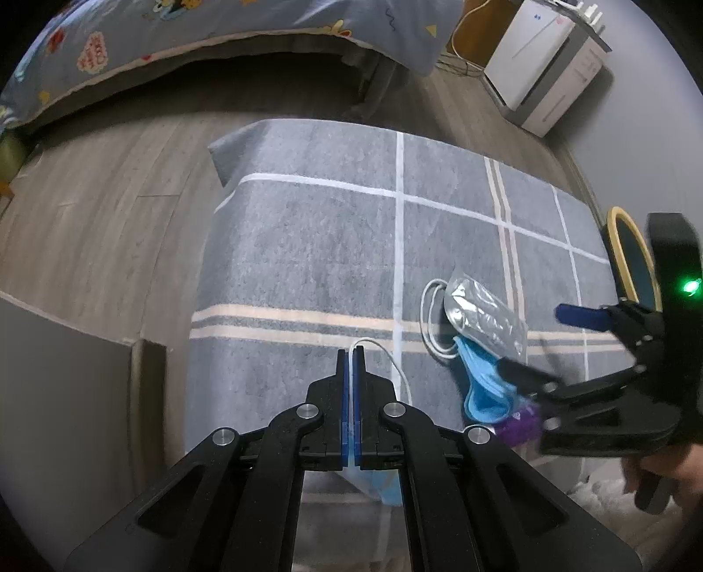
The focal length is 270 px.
[request] Could you estimate how far the spot at (208, 213) is from the camera? Roughly is fine.
[reply] 44 cm.
[request] Which one's nearer, the spot at (387, 361) or the spot at (154, 240)?
[reply] The spot at (387, 361).
[request] Estimate the camera's range to the spot at (298, 396). Roughly is fine.
[reply] 17 cm.
[request] So how far is the spot at (298, 396) from the spot at (154, 240)? Roughly is fine.
[reply] 44 cm.
